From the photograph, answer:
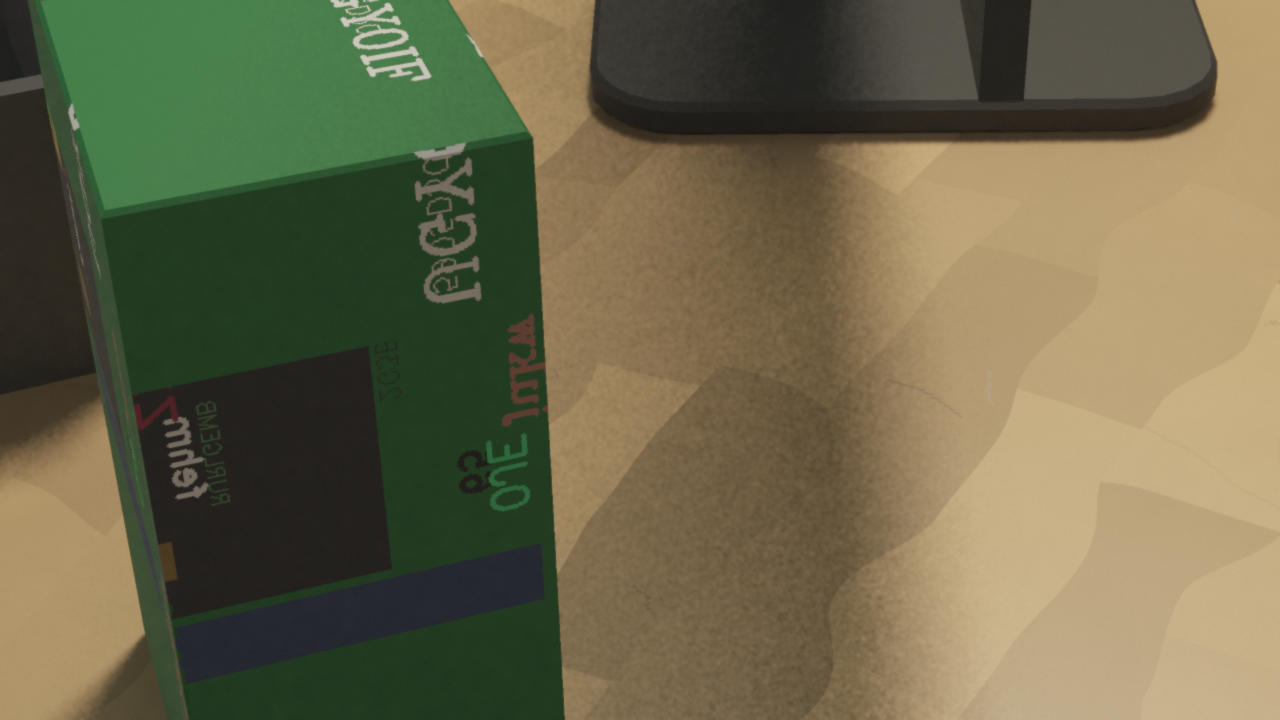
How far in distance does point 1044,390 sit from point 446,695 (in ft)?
0.660

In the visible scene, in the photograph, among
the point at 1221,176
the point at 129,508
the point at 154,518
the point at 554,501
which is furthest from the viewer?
the point at 1221,176

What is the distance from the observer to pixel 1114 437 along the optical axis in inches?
21.16

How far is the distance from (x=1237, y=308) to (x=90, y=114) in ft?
1.033

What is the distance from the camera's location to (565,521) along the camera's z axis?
0.518 m

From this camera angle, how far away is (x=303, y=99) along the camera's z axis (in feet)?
1.171

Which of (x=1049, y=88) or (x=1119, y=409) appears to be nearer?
(x=1119, y=409)

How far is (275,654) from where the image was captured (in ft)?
1.262

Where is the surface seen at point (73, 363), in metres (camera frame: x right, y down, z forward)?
(-0.131, 0.001, 0.563)

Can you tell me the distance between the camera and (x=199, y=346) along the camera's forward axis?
34.9cm

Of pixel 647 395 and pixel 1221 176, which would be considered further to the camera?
pixel 1221 176

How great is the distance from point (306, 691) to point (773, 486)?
0.160m

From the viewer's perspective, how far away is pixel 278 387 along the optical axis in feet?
1.171

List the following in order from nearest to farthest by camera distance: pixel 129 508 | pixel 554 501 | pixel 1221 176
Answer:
pixel 129 508 → pixel 554 501 → pixel 1221 176

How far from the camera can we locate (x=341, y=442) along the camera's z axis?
0.366 metres

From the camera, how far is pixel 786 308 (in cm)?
58.2

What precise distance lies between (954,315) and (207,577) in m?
0.253

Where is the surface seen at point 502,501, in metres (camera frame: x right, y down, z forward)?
(-0.022, 0.022, 0.383)

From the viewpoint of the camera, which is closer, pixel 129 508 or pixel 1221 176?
pixel 129 508

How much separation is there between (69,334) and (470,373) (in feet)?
0.716

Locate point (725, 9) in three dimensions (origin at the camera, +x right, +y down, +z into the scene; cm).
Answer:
(2.4, -9.9, 68.7)

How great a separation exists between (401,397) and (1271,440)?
0.244m

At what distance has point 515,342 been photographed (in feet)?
1.203
